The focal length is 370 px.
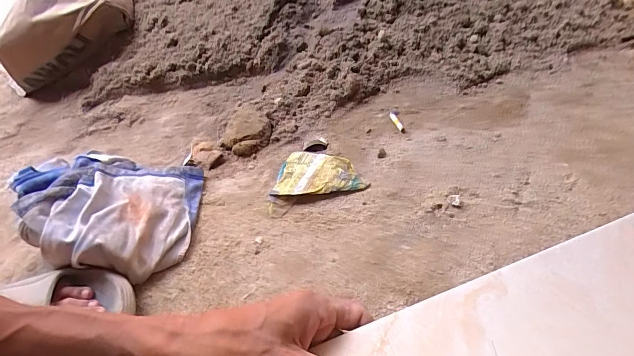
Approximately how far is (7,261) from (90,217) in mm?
175

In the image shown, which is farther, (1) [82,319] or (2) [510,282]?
(2) [510,282]

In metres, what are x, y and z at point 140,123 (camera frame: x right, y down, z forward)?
(-0.361, -0.112, 0.759)

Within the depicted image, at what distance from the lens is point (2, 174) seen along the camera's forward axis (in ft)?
2.23

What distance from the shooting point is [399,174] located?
53.2cm

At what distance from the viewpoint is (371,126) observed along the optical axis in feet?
2.04

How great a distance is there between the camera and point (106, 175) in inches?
19.61

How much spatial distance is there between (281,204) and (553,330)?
330 mm

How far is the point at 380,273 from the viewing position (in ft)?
1.38

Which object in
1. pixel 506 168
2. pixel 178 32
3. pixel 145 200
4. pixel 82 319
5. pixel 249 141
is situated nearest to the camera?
pixel 82 319

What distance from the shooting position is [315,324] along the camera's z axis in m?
0.27

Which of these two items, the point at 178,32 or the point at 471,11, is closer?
the point at 471,11

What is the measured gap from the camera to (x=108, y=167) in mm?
522

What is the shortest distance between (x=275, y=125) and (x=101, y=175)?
0.27 metres

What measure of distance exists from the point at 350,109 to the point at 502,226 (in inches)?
12.37

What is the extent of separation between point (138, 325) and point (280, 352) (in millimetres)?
96

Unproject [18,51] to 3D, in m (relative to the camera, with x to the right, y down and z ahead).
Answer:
(-0.683, -0.290, 0.848)

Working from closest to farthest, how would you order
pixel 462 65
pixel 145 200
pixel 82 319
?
pixel 82 319 → pixel 145 200 → pixel 462 65

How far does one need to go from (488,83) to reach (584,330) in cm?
50.9

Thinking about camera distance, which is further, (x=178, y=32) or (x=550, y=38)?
(x=178, y=32)

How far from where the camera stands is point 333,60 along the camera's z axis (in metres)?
0.69

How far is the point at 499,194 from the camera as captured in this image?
0.50 metres

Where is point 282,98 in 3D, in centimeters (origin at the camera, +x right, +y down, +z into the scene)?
(-6.1, -14.1, 65.7)
